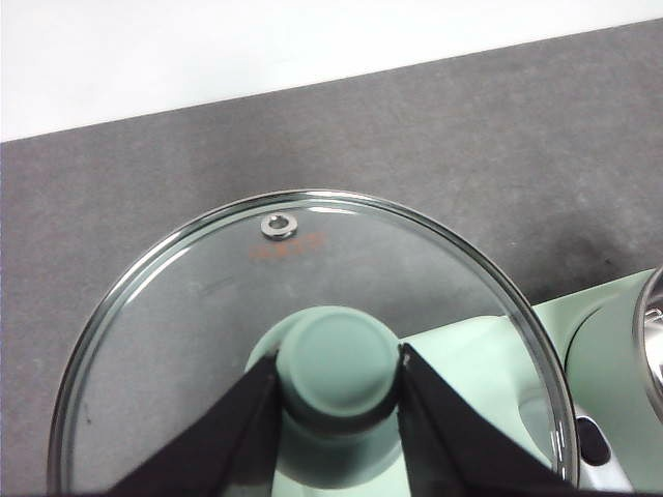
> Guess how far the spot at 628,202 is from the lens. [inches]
18.6 inches
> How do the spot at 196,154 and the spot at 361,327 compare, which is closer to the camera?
The spot at 361,327
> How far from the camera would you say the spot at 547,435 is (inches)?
5.9 inches
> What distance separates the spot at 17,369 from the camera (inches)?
14.1 inches
